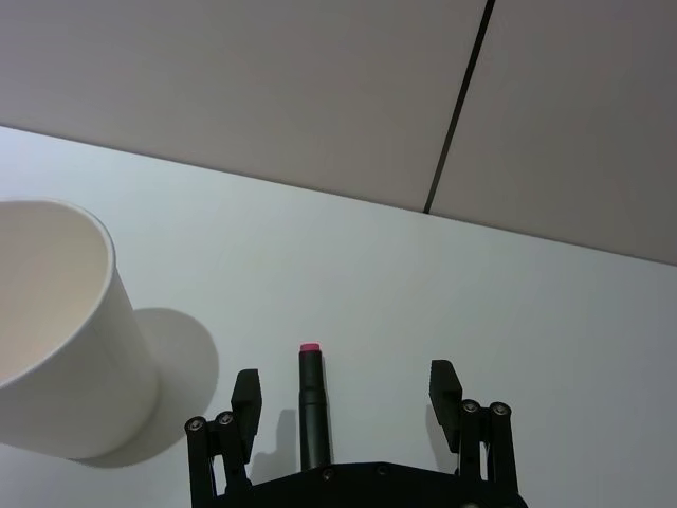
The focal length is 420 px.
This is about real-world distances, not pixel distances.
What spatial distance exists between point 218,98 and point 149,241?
0.118 metres

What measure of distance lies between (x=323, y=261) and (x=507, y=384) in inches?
5.80

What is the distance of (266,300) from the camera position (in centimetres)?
28.6

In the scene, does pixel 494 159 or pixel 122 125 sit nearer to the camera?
pixel 494 159

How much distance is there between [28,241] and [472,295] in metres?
0.262

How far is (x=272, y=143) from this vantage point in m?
0.323

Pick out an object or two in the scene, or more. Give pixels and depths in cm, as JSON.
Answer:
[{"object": "pen", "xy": [312, 407], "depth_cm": 22.1}]

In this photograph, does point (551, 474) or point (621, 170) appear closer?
point (551, 474)

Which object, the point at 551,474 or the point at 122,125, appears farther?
the point at 122,125

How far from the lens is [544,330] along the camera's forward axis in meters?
0.286

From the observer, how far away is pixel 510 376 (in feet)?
0.868

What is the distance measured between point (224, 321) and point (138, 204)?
0.133 metres

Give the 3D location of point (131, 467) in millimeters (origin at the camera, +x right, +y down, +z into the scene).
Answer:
(-107, 112, 216)

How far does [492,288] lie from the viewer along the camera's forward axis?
30.2cm

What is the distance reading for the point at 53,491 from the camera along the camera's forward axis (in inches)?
8.37

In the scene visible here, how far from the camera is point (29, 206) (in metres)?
0.171

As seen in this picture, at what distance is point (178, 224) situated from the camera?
322 millimetres

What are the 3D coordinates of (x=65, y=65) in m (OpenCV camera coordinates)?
(-0.208, -0.145, 0.316)
